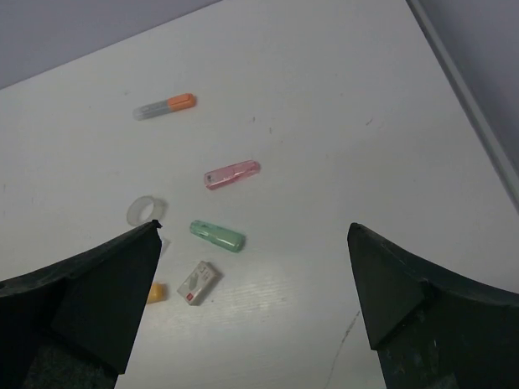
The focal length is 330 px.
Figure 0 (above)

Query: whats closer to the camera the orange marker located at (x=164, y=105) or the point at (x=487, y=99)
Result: the point at (x=487, y=99)
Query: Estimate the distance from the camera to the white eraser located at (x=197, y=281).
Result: 45.0 centimeters
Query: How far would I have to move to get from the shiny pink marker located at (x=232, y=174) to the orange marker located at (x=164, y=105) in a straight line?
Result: 20.0 centimeters
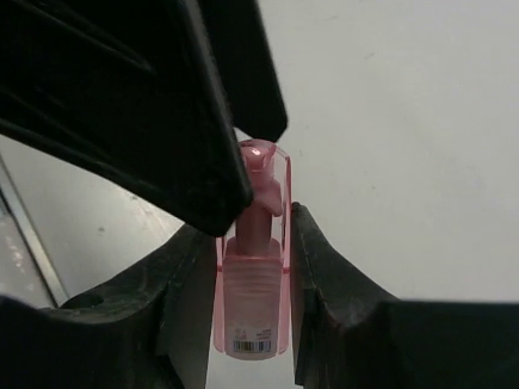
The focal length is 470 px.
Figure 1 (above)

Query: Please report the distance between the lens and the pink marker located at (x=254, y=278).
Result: 14.8 centimeters
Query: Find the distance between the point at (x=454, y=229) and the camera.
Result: 44.2 centimeters
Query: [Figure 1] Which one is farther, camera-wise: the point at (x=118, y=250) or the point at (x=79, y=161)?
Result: the point at (x=118, y=250)
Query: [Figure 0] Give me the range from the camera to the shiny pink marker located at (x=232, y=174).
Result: 49.3 centimeters
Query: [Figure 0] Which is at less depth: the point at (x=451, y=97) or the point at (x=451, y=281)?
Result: the point at (x=451, y=281)
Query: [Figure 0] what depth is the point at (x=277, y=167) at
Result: 48.8 centimeters
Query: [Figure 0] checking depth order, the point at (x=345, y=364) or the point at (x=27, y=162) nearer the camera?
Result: the point at (x=345, y=364)
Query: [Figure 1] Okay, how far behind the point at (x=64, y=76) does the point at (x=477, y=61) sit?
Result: 43.7 centimeters
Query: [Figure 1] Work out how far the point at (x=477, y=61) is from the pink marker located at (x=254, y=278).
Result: 49.1 centimeters
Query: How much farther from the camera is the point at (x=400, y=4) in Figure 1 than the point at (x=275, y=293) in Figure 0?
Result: 11.8 centimeters
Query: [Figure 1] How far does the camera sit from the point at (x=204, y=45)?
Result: 9.2 centimeters
